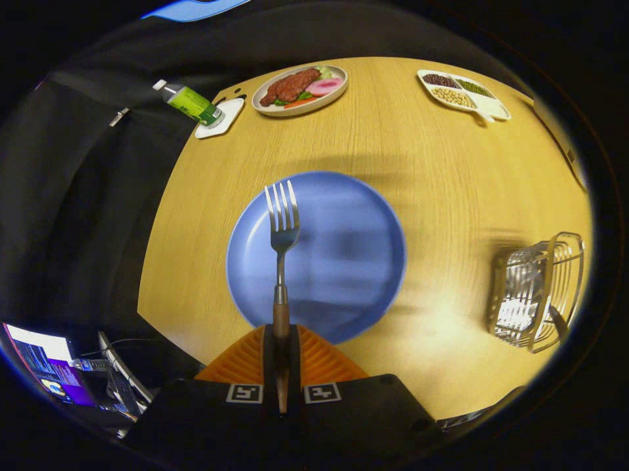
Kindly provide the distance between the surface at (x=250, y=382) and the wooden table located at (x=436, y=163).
29.0 cm

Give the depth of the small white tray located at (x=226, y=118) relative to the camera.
41.1 cm

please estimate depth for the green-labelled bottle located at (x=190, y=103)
32.1 cm

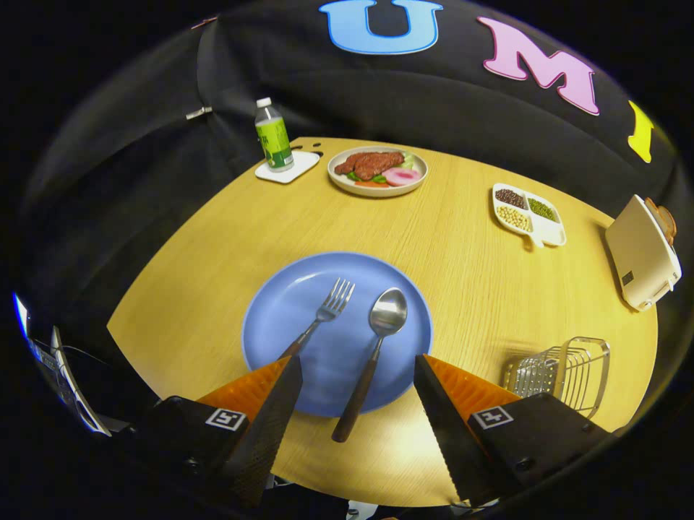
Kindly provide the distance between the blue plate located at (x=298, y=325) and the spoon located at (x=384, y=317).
9.6 cm

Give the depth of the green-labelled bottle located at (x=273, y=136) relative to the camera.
42.4 cm

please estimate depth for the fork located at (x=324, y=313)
25.9 cm

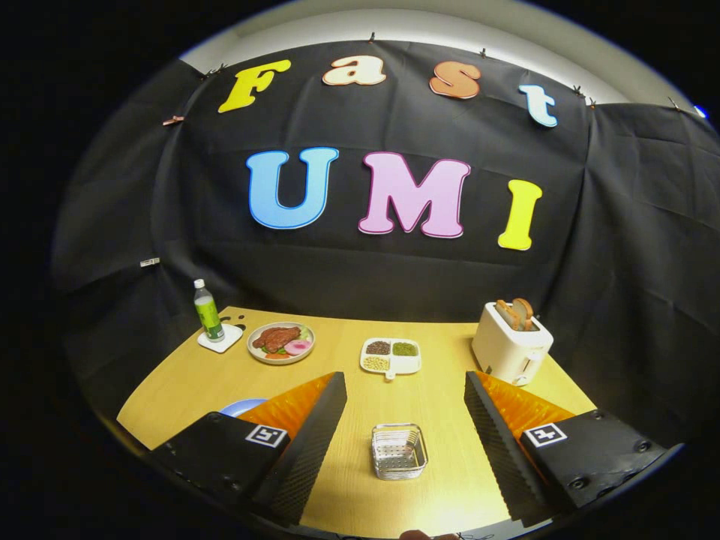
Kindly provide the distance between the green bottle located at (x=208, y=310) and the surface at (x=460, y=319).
83.9 cm

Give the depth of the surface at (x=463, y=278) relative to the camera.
77.2 cm

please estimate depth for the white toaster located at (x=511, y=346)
40.5 cm

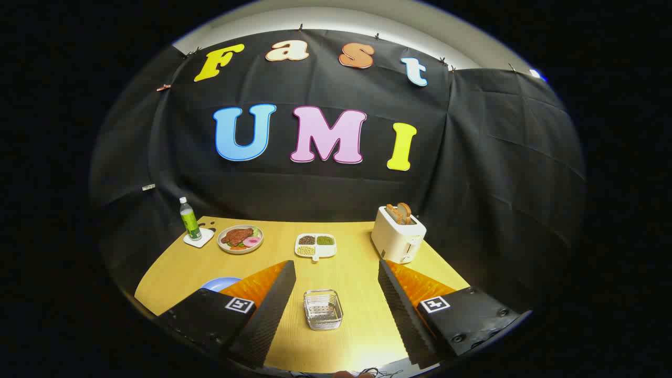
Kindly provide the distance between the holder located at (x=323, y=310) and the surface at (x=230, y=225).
64.4 cm

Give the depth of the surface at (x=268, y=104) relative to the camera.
63.0 cm

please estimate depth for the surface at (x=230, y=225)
71.0 cm

